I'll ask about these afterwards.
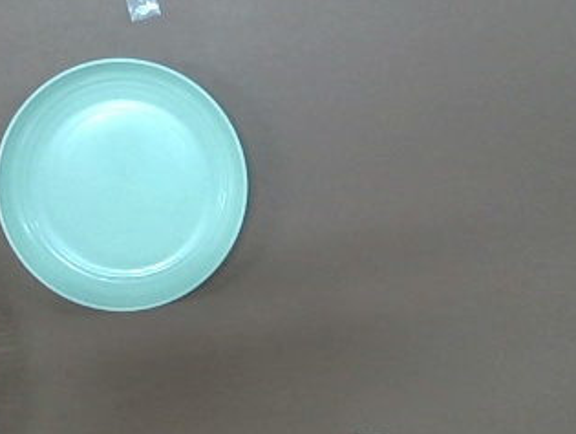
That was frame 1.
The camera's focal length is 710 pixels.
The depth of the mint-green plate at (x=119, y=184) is fifty-six centimetres.
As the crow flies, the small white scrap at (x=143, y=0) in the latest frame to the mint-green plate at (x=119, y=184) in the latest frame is fifteen centimetres.
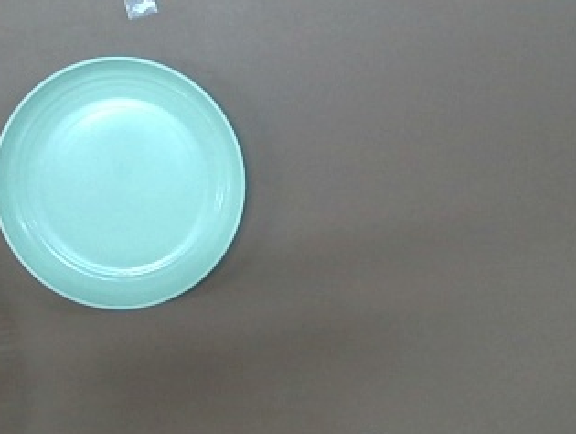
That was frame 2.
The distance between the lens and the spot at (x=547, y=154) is sixty centimetres.
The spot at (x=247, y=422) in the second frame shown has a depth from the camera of sixty-one centimetres.
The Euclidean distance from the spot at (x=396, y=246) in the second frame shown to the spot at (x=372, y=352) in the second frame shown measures nine centimetres.
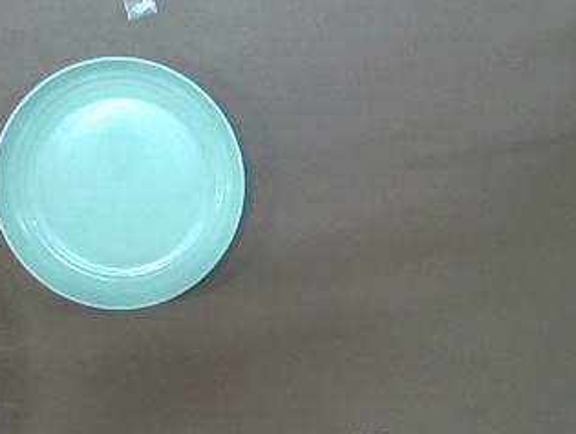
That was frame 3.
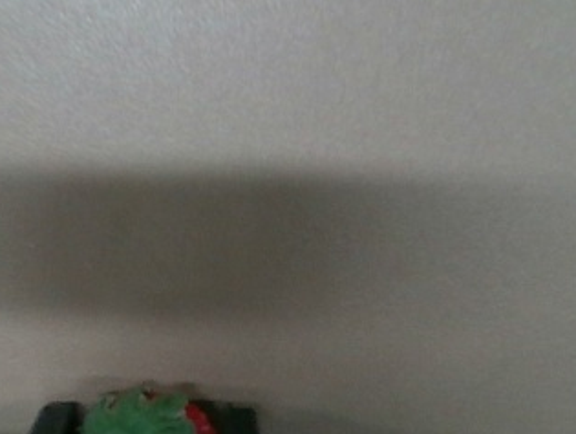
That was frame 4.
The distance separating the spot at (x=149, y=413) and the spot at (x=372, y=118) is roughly seven centimetres.
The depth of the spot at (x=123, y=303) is fifteen centimetres.
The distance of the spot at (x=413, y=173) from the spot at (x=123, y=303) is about seven centimetres.
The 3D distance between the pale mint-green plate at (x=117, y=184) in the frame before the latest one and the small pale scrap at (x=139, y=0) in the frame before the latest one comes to fifteen centimetres.
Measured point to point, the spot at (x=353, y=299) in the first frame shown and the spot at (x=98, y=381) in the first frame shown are twenty-two centimetres apart.
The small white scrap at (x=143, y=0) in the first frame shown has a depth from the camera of fifty-four centimetres.
